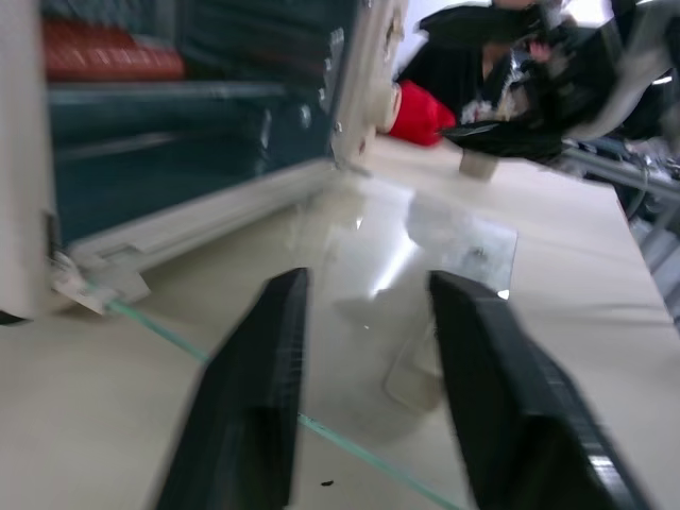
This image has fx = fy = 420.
### distance from camera to the surface at column 390, row 87? No need to be exact.
39 cm

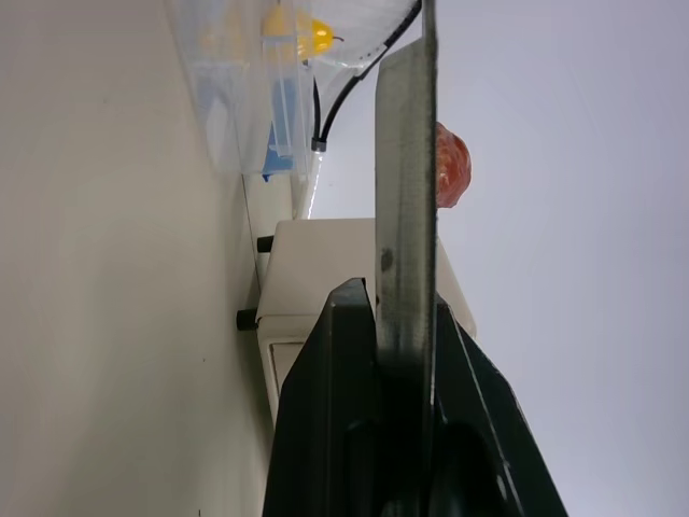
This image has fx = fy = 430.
### distance from camera to the surface at column 345, row 360? No need to be exact.
7 cm

